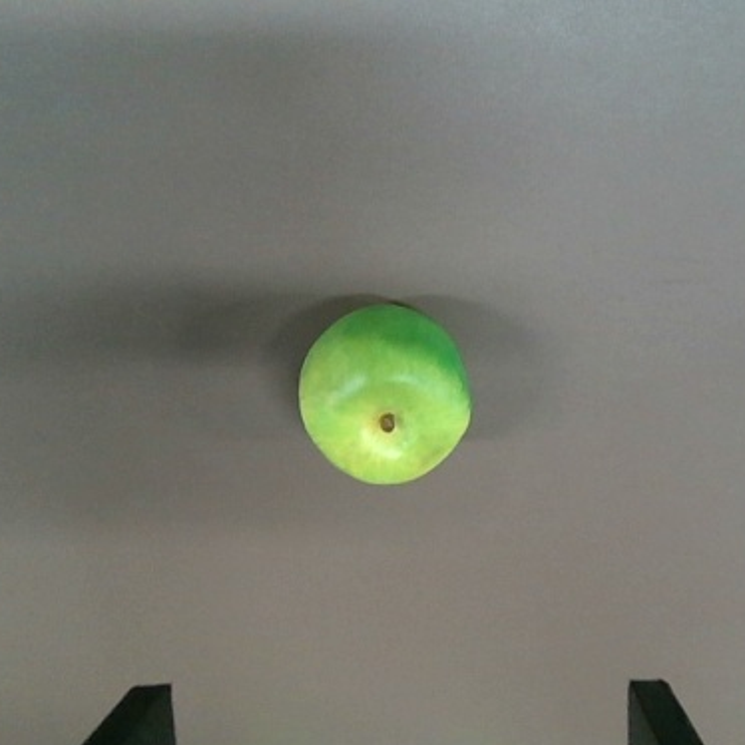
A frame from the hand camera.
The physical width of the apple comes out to 3.1 in.
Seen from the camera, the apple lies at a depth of 13.2 in.
